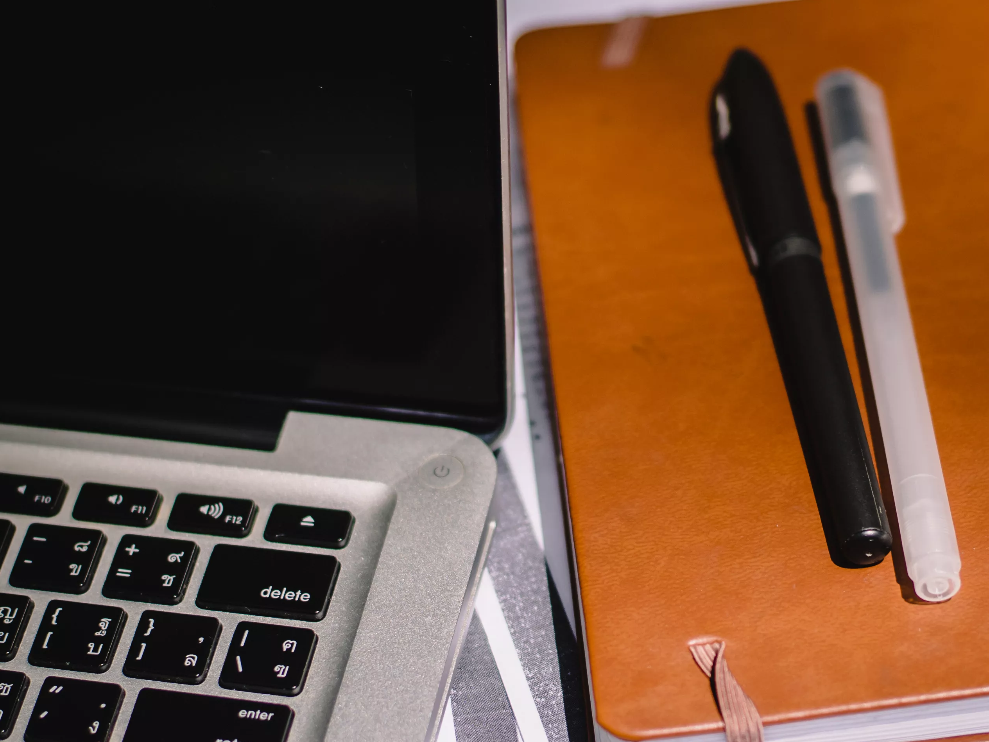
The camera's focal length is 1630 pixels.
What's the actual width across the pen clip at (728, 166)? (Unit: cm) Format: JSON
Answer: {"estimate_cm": 0.5}
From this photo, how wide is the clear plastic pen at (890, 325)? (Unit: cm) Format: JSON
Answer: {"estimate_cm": 1.1}
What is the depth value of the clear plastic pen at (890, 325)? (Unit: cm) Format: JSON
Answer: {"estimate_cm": 35.8}
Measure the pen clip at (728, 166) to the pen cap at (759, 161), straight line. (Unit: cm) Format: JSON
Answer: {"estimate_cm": 1.4}
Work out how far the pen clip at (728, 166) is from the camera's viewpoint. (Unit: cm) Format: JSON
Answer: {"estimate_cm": 38.6}
